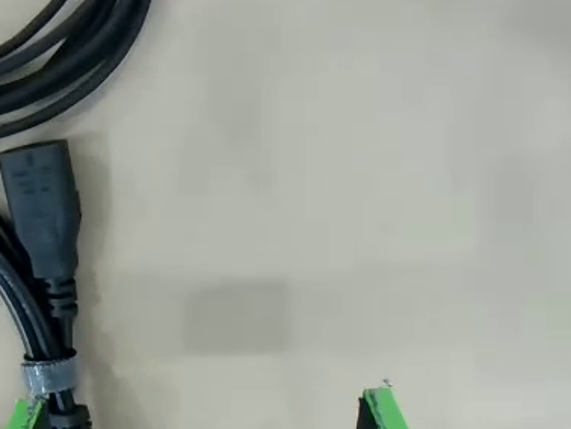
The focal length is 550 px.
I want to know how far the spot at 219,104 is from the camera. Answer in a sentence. I'd estimate 180 mm.
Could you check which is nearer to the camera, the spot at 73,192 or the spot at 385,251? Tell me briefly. Closer: the spot at 73,192
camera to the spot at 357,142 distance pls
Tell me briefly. 189 mm from the camera.
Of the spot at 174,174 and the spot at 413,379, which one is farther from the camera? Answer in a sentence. The spot at 413,379 lies farther out.
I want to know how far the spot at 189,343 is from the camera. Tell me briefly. 192 mm, roughly.
